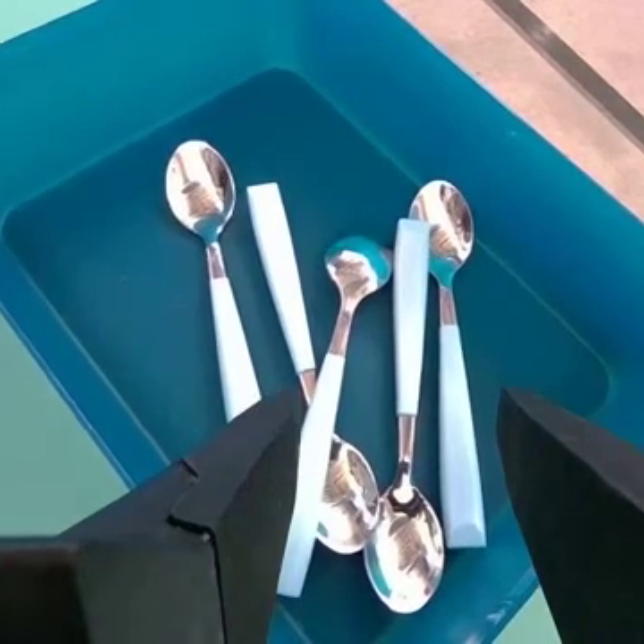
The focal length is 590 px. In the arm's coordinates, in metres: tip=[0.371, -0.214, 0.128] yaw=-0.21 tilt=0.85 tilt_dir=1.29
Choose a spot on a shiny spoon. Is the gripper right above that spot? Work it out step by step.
Shiny spoon: pixel (406, 542)
Going straight down, the gripper lands at: (366, 517)
Error right in the image: about 0.014 m
Error up in the image: about -0.008 m
Image right, in the arm's axes = (cos(yaw), sin(yaw)) = (cos(-0.21), sin(-0.21)) = (0.978, -0.208)
Image up, in the arm's axes = (-sin(yaw), cos(yaw)) = (0.208, 0.978)
Move = error right * image right + error up * image up = 0.014 * (0.978, -0.208) + (-0.008) * (0.208, 0.978) = (0.012, -0.011) m
Goal = tip + move = (0.371, -0.214) + (0.012, -0.011) = (0.383, -0.225) m
Distance to move = sqrt(0.012^2 + (-0.011)^2) = 0.016 m
Lined up (within 0.02 m)? 0.016 < 0.02, so yes
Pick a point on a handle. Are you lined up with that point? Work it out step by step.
Handle: pixel (328, 392)
Going straight down, the gripper lands at: (366, 517)
Error right in the image: about -0.015 m
Error up in the image: about 0.047 m
Image right, in the arm's axes = (cos(yaw), sin(yaw)) = (cos(-0.21), sin(-0.21)) = (0.978, -0.208)
Image up, in the arm's axes = (-sin(yaw), cos(yaw)) = (0.208, 0.978)
Move = error right * image right + error up * image up = -0.015 * (0.978, -0.208) + 0.047 * (0.208, 0.978) = (-0.005, 0.049) m
Goal = tip + move = (0.371, -0.214) + (-0.005, 0.049) = (0.366, -0.165) m
Distance to move = sqrt((-0.005)^2 + 0.049^2) = 0.049 m
Lined up (within 0.02 m)? 0.049 >= 0.02, so no
